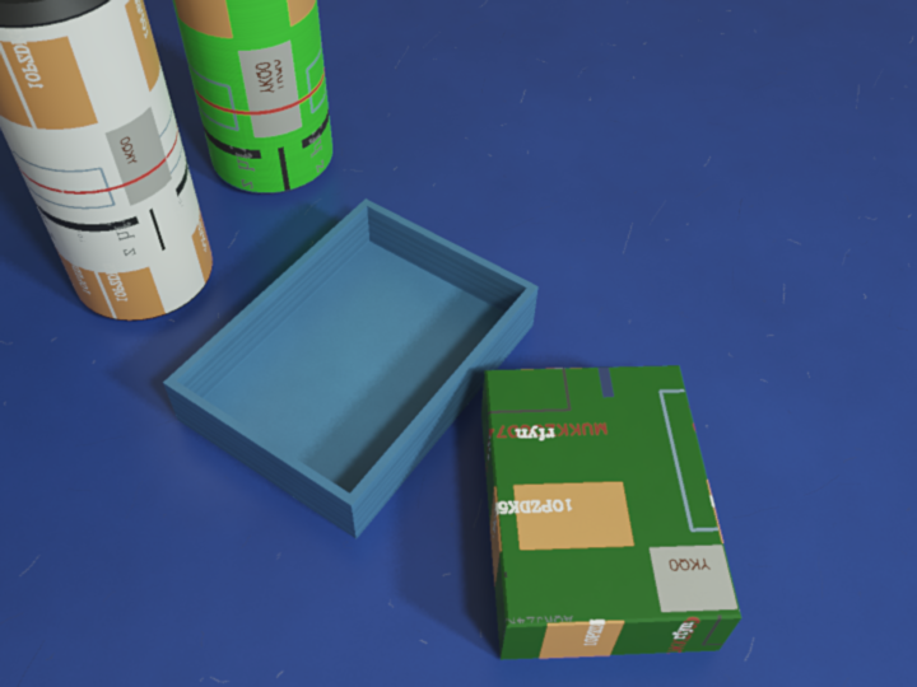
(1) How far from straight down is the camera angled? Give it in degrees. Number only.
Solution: 38
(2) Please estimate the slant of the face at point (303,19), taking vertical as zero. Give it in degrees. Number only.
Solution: 0
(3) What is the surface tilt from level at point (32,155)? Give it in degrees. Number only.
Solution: 90
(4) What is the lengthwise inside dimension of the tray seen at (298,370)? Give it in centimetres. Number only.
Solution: 10
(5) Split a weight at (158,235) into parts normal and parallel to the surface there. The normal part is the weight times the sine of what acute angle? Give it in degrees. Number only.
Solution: 0
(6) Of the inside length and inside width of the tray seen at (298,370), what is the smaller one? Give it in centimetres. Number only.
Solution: 7
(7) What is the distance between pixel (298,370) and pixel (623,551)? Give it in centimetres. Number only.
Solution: 14
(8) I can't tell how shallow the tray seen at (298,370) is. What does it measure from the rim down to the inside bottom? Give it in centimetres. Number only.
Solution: 2
